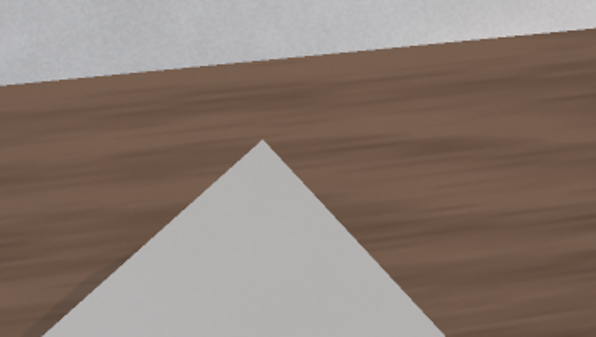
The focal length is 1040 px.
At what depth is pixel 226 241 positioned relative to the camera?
0.143 meters

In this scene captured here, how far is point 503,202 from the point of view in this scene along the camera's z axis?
20.3cm

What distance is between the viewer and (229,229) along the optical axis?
144mm

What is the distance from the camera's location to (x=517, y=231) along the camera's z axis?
20.2 cm

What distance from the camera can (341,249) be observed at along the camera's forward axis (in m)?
0.146

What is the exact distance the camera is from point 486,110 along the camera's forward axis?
0.206m
